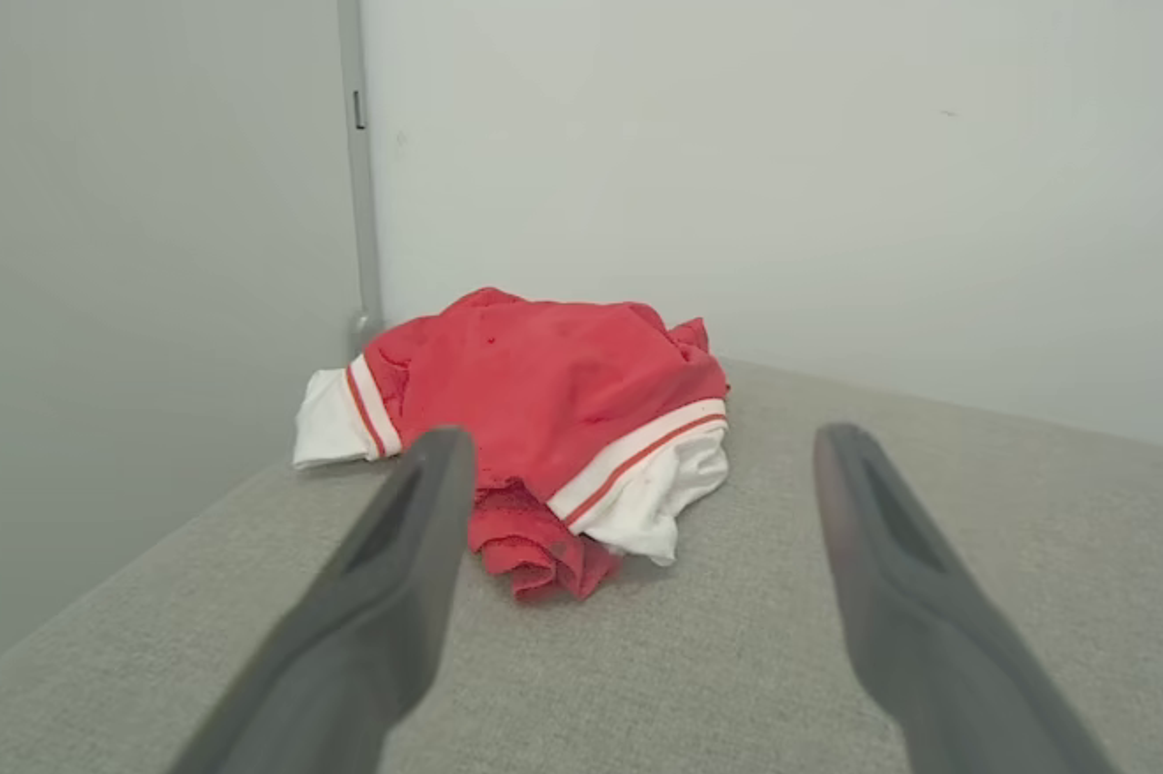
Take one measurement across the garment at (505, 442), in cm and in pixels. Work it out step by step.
Physical size ~ 21.4 cm
Endpoints: (296, 422), (725, 464)
Size in the image = sqrt((725 - 296)**2 + (464 - 422)**2) = 431 px
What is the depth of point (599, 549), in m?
0.344
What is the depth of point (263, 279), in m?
0.765
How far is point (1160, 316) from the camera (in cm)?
67.4
